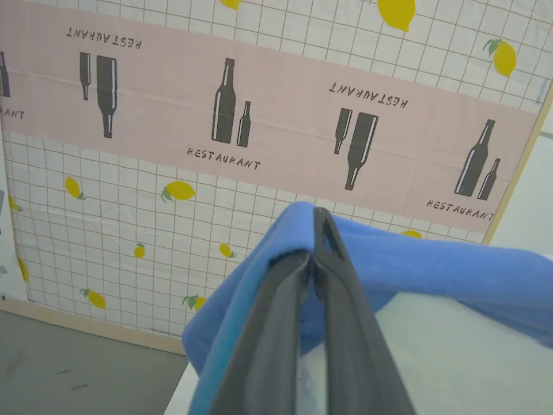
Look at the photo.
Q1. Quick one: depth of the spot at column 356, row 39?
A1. around 567 mm

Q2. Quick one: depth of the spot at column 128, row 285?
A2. around 861 mm

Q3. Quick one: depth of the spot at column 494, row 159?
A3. around 617 mm

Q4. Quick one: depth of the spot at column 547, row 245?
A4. around 867 mm

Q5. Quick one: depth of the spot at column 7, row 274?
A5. around 903 mm

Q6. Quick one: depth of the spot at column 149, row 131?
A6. around 683 mm

